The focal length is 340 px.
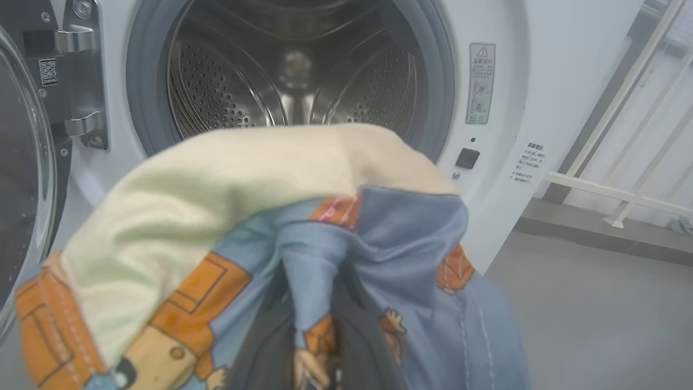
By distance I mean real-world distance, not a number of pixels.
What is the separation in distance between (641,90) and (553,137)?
1190 mm

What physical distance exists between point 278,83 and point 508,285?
0.851 metres

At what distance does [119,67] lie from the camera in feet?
0.940

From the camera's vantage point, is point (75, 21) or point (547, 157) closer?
point (75, 21)

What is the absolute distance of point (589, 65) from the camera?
1.106 feet

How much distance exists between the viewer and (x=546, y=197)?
1.571 meters

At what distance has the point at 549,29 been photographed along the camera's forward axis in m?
0.315

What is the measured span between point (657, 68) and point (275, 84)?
4.210 ft

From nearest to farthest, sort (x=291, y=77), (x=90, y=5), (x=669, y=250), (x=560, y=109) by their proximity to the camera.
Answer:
1. (x=90, y=5)
2. (x=560, y=109)
3. (x=291, y=77)
4. (x=669, y=250)

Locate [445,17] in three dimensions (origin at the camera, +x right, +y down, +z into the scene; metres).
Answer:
(0.088, -0.159, 0.312)

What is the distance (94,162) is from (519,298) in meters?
1.026

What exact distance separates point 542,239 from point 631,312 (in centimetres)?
37.3

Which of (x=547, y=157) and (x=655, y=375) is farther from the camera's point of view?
(x=655, y=375)

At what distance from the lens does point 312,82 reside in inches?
23.55

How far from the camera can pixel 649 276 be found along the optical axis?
1.342 m

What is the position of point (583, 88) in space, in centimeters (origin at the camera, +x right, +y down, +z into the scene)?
(23.3, -10.5, 34.9)

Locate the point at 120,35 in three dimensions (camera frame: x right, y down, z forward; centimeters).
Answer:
(-19.1, -13.5, 27.5)

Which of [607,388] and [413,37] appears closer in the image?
[413,37]

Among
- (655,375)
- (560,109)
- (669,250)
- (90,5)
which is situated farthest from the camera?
(669,250)

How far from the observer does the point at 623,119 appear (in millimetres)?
1261

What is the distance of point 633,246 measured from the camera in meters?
1.443

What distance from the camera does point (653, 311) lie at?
111.7 cm

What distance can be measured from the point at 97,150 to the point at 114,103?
54mm
